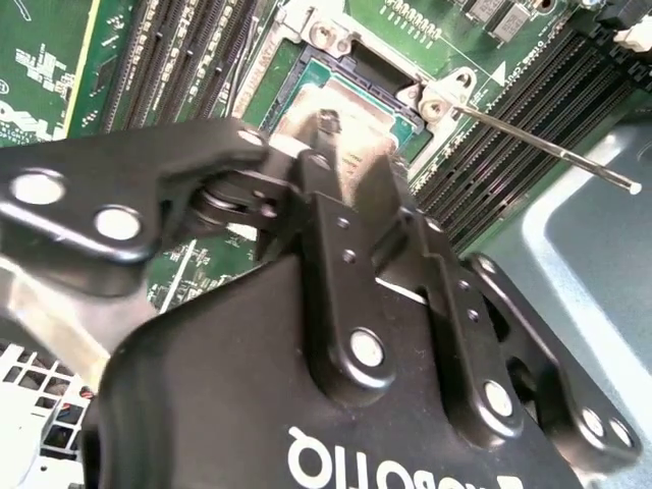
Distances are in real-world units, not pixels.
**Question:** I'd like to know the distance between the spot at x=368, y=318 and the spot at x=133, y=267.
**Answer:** Estimated: 41 mm.

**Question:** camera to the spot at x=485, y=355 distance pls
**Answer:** Roughly 83 mm from the viewpoint.

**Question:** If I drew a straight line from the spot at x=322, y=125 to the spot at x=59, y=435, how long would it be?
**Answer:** Somewhere around 218 mm.

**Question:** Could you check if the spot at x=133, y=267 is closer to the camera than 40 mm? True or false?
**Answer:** False

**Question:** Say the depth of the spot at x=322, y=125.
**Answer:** The camera is 135 mm from the spot at x=322, y=125.

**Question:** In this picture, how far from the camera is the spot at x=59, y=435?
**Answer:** It's about 216 mm away.

